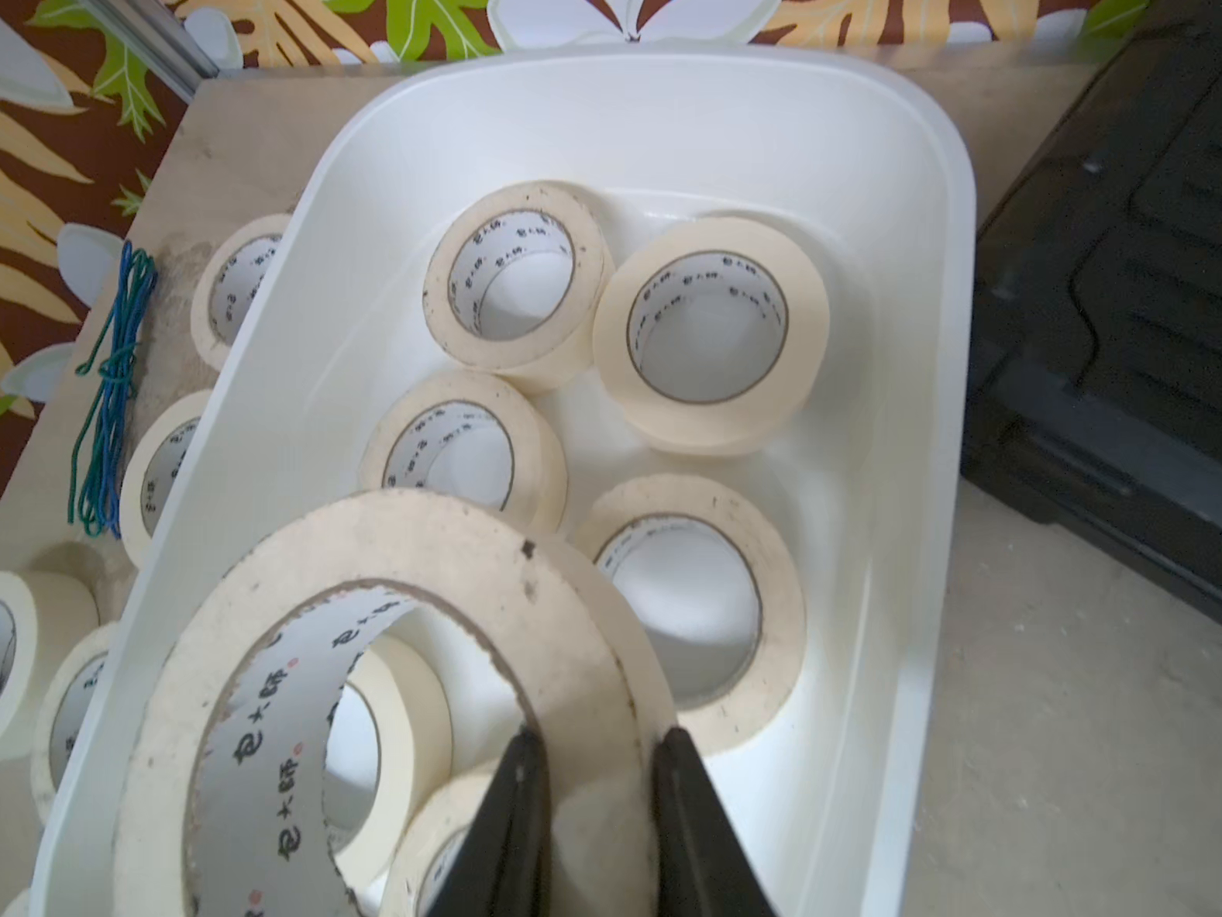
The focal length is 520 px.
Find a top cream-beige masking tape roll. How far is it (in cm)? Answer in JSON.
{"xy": [530, 227], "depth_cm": 32.2}
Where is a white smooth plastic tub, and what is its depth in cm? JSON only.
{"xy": [809, 143], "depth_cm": 25.2}
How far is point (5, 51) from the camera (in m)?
0.429
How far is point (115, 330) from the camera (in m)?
0.415
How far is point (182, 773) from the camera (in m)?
0.109
